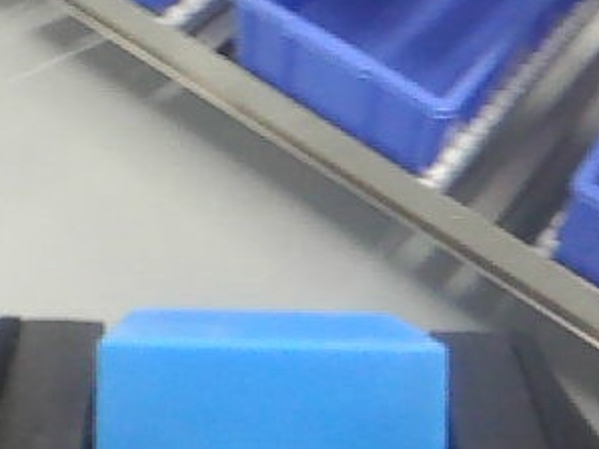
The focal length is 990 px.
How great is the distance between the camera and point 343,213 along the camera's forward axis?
1.511m

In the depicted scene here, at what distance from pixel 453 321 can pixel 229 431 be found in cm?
131.8

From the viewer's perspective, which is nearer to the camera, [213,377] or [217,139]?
[213,377]

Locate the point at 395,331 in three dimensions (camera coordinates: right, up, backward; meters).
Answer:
(0.010, -0.011, -0.107)

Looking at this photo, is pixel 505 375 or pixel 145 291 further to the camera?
pixel 145 291

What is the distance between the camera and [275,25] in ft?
4.021

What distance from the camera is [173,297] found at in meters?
1.387

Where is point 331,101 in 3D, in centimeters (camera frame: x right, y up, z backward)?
(4.0, 15.3, -126.5)

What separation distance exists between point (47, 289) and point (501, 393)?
52.75 inches

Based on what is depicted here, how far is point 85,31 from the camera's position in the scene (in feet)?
5.486

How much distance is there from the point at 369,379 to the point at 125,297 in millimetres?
1309

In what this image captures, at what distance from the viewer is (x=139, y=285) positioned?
1.407m

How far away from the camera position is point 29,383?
104mm

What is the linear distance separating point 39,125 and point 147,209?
0.758ft

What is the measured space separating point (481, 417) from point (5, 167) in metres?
1.475

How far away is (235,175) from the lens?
1535mm

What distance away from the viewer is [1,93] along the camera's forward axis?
1582 millimetres

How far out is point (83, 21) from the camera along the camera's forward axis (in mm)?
1569

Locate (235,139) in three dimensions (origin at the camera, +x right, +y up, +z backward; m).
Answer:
(-0.099, 0.132, -1.576)

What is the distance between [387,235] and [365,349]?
139.5cm

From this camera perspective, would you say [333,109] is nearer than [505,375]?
No
